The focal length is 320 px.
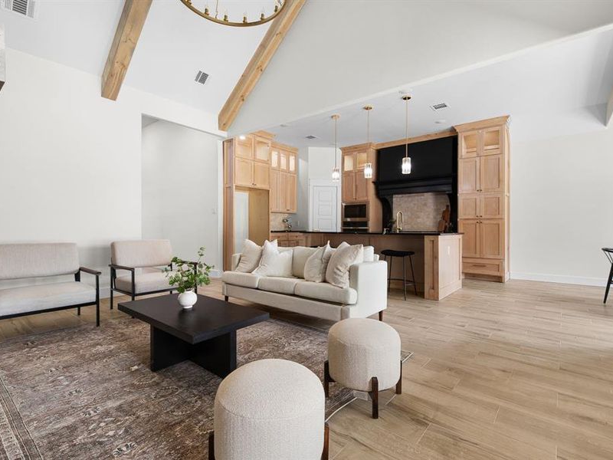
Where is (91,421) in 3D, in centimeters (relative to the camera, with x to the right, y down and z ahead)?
(-119, 106, 174)

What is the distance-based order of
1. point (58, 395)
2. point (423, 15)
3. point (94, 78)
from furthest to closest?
point (94, 78), point (423, 15), point (58, 395)

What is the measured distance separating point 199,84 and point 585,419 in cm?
595

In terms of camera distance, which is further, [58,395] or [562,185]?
[562,185]

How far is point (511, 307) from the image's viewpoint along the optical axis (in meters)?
4.20

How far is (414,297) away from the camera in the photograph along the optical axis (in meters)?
4.77

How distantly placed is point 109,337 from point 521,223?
7.16m

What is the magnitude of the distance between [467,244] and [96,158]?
6.59 metres

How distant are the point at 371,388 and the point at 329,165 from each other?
23.2 ft

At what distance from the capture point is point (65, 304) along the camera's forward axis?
308 cm

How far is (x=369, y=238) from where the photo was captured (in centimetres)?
558

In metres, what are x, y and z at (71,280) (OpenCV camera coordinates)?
(-3.18, 0.68, 4.27)

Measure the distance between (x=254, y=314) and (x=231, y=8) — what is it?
13.9ft

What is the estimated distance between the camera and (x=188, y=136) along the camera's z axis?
23.8 feet

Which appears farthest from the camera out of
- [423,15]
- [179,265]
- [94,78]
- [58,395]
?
[94,78]

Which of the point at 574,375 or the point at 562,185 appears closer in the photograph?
the point at 574,375

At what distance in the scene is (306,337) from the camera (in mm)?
3033

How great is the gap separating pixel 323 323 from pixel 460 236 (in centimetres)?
323

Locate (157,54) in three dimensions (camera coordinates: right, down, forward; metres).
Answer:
(-2.13, -2.51, 4.51)

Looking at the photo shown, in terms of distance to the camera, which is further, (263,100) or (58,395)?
(263,100)

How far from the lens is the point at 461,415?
182cm

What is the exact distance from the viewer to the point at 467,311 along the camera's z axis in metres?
3.99

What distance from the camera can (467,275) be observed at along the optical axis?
6.55m
